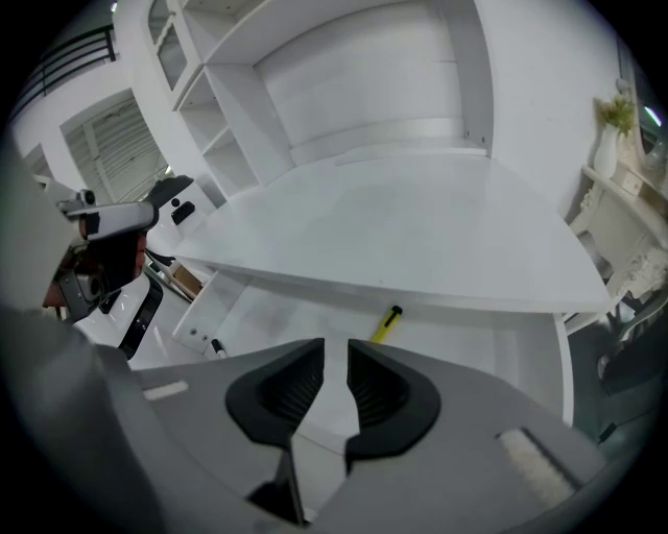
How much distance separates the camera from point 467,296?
88 millimeters
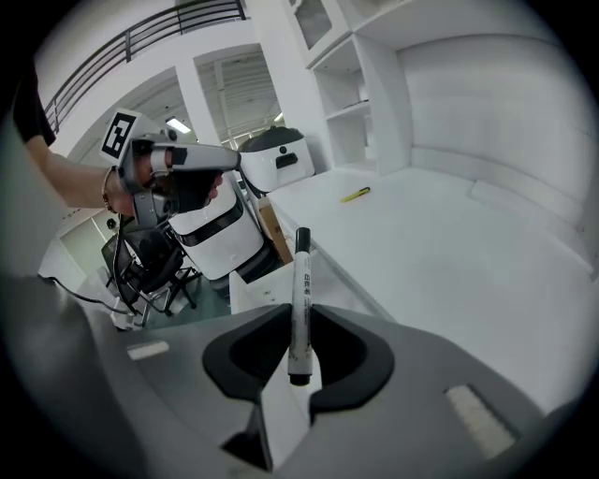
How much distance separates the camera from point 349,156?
661 millimeters
